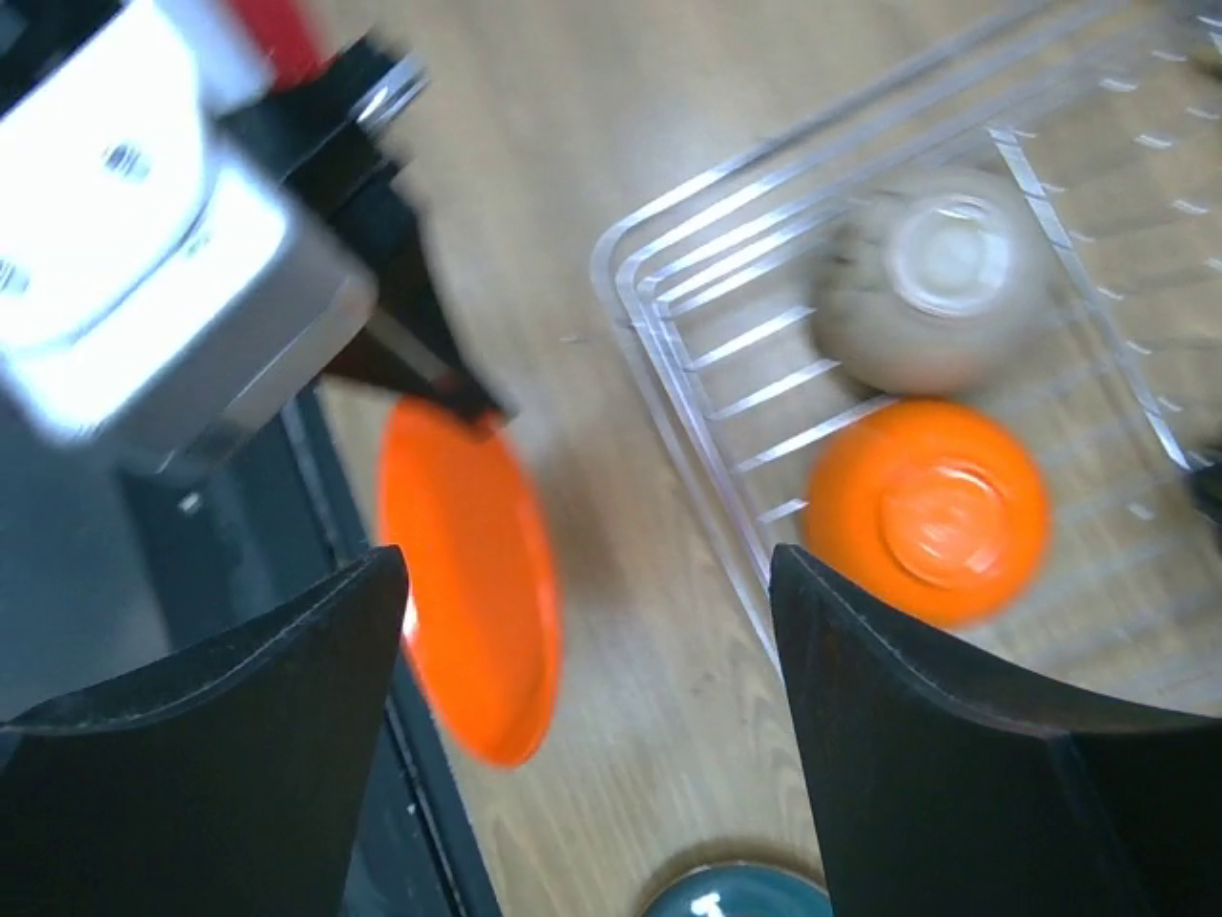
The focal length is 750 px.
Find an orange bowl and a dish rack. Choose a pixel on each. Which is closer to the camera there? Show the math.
Orange bowl: pixel (927, 511), depth ≈ 32.6 cm
Dish rack: pixel (1083, 100), depth ≈ 39.3 cm
Comparison: 32.6 < 39.3
Answer: orange bowl
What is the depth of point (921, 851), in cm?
7.6
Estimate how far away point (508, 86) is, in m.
0.452
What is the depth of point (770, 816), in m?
0.414
